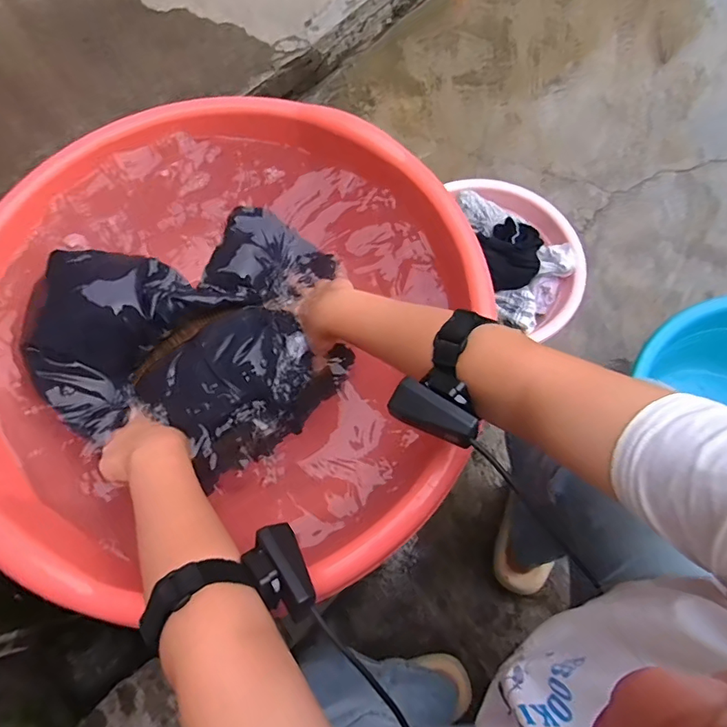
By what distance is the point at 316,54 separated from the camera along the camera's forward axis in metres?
1.08

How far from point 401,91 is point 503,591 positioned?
3.593 feet

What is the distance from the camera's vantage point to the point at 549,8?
1.25 meters

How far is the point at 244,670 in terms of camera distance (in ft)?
0.95

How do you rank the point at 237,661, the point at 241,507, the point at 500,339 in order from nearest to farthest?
the point at 237,661 → the point at 500,339 → the point at 241,507

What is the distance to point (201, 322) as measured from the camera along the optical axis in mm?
573

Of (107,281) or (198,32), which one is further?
(198,32)

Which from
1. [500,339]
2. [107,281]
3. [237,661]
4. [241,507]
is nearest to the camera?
[237,661]

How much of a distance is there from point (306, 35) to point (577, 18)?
2.332ft

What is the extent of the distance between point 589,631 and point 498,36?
135.9 cm

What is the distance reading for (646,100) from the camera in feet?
3.79

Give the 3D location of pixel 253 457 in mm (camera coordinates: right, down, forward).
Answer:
(-114, 97, 503)

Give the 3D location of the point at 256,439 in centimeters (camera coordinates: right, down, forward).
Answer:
(-11.3, 8.0, 51.1)

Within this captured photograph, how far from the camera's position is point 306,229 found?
0.61m

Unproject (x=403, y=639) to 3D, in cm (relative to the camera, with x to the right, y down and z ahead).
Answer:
(6.5, 44.5, 78.2)

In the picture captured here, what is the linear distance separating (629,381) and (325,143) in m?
0.44

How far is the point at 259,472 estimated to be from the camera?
0.49m

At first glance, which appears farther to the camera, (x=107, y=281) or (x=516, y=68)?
(x=516, y=68)

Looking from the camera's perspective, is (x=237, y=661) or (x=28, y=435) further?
(x=28, y=435)

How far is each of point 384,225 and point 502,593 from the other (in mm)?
628

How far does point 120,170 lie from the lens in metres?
0.59

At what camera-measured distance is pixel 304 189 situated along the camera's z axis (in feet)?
1.97

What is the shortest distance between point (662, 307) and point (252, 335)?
0.86 meters
